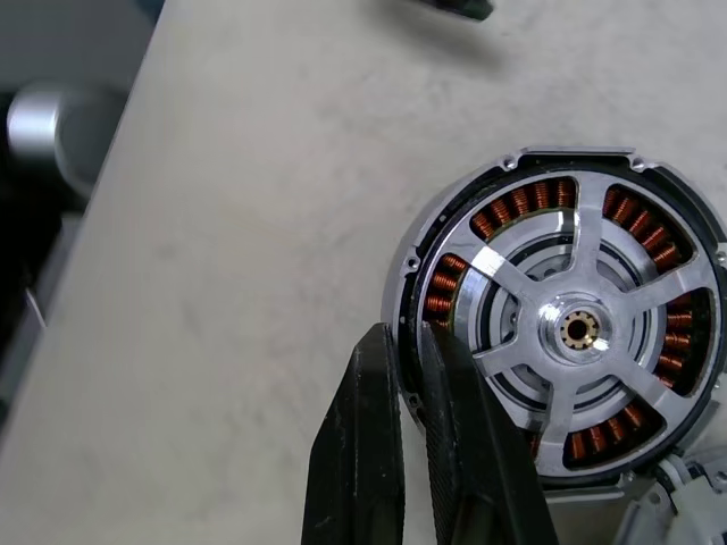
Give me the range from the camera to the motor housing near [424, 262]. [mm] The image puts the motor housing near [424, 262] at a depth of 104 millimetres.
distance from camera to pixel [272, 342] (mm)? Seen from the camera, pixel [272, 342] lies at a depth of 167 millimetres.
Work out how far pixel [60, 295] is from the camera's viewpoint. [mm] Pixel [60, 295] is at a depth of 179 millimetres.
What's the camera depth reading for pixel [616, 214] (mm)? Measured from the camera, pixel [616, 214] is 106 millimetres away.
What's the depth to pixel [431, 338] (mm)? Relative to the camera, pixel [431, 338] sits at a depth of 87 millimetres.
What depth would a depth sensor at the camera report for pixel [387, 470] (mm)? In camera coordinates, pixel [387, 470] has a depth of 62 millimetres.
